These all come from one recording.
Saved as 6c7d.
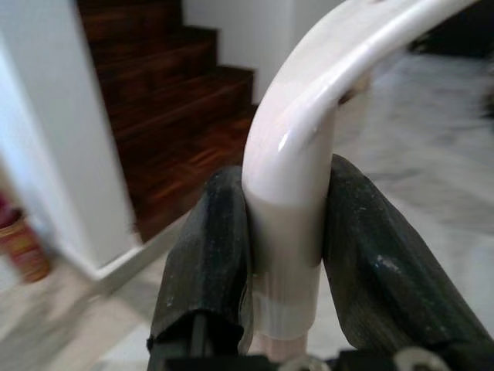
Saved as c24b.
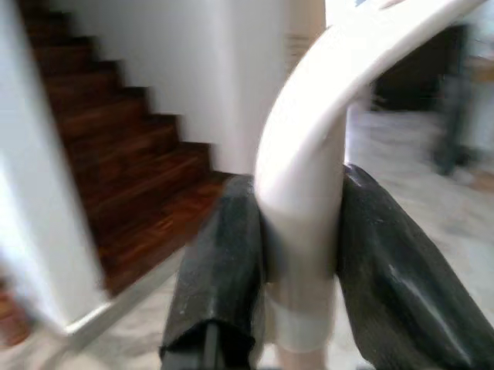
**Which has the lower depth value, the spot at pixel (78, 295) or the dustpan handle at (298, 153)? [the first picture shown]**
the dustpan handle at (298, 153)

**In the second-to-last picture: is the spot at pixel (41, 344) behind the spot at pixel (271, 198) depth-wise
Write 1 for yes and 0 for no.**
1

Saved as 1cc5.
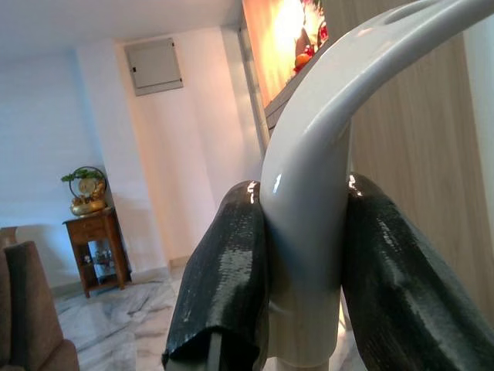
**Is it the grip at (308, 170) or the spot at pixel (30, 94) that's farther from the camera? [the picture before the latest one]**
the spot at pixel (30, 94)

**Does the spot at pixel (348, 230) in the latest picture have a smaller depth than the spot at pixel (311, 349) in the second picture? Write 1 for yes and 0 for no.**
1

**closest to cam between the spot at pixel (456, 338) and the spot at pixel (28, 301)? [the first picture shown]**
the spot at pixel (456, 338)

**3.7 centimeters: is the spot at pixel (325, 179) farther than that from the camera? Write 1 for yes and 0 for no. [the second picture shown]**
1

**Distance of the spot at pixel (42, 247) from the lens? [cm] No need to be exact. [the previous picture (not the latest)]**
about 88 centimeters

